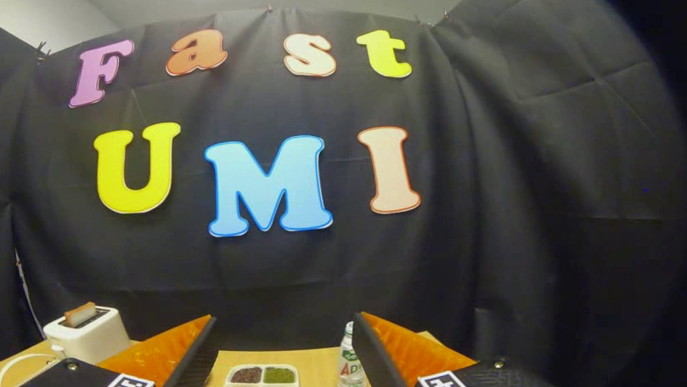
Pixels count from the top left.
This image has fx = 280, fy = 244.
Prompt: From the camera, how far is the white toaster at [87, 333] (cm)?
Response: approx. 30 cm

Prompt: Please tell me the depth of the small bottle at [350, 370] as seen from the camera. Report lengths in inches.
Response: approx. 16 in

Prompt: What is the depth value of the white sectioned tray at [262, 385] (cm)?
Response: approx. 42 cm

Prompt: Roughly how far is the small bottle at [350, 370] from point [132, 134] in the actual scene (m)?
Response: approx. 0.92 m

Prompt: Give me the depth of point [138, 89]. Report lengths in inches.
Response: approx. 27 in

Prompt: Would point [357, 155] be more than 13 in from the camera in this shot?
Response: yes

